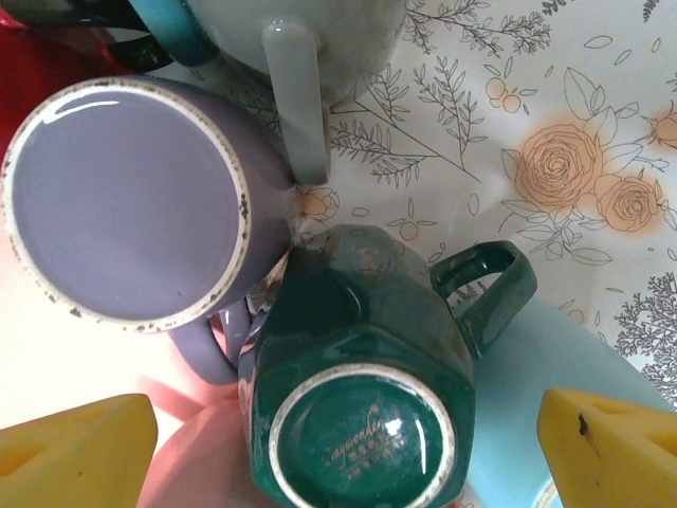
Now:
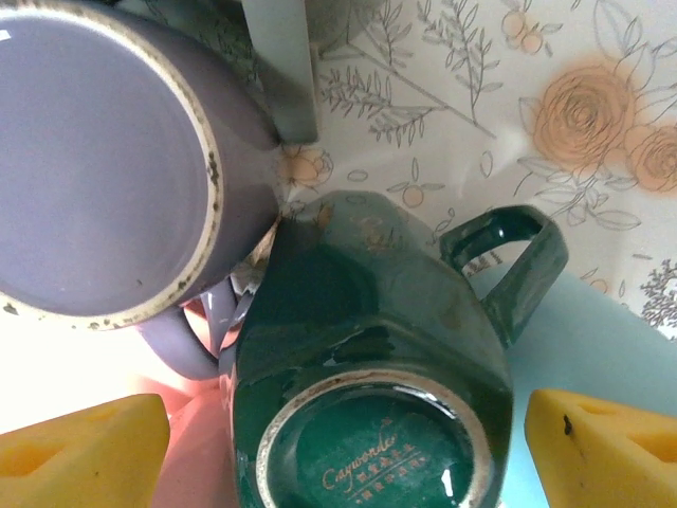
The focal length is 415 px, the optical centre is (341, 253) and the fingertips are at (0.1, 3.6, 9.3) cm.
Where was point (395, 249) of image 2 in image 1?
[386, 274]
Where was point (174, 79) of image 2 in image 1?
[218, 139]
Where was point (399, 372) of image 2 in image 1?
[383, 366]
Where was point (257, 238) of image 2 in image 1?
[272, 263]
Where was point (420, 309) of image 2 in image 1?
[404, 321]
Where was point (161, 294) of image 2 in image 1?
[196, 304]
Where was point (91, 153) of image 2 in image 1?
[148, 194]
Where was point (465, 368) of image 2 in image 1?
[437, 368]
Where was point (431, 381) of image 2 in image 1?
[409, 375]
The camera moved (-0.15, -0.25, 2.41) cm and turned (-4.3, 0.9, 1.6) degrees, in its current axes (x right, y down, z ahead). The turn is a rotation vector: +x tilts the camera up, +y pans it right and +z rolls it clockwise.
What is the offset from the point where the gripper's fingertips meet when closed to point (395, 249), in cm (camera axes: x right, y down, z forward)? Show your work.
Same point in image 1: (386, 274)
Lens distortion: small
Without the rotation = (386, 274) rotated by (4.3, -0.9, -1.6) degrees = (380, 242)
Shift in x = 380 - 395 = -15 px
Pixels from centre = 380 - 341 = 39 px
Depth = (focal length * move right - pixels from centre * move ahead) / shift = (415 * (-0.15) - 39 * 2.41) / (-15) = (-62.25 - 93.99) / (-15) = -156.24 / (-15) = 10.4 cm
Right of the camera = (x - centre x) * depth / focal length = (395 - 341) * 10.4 / 415 = 1.4 cm
Down from the camera = (y - centre y) * depth / focal length = (249 - 253) * 10.4 / 415 = -0.1 cm
Offset = (right, down, depth) - fingertips = (1.4, -0.1, 10.4) - (0.1, 3.6, 9.3) = (1.3, -3.7, 1.1) cm
Between the fingers? no
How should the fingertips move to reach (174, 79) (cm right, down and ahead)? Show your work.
Same point in image 1: (218, 139)
Lens distortion: small
Without the rotation = (218, 139) rotated by (4.3, -0.9, -1.6) degrees = (204, 108)
Shift in x = 204 - 174 = 30 px
Pixels from centre = 204 - 341 = -137 px
Depth = (focal length * move right - pixels from centre * move ahead) / shift = (415 * (-0.15) - (-137) * 2.41) / 30 = (-62.25 - (-330.17)) / 30 = 267.92 / 30 = 8.9 cm
Right of the camera = (x - centre x) * depth / focal length = (174 - 341) * 8.9 / 415 = -3.6 cm
Down from the camera = (y - centre y) * depth / focal length = (79 - 253) * 8.9 / 415 = -3.7 cm
Offset = (right, down, depth) - fingertips = (-3.6, -3.7, 8.9) - (0.1, 3.6, 9.3) = (-3.7, -7.3, -0.4) cm
Between the fingers? no
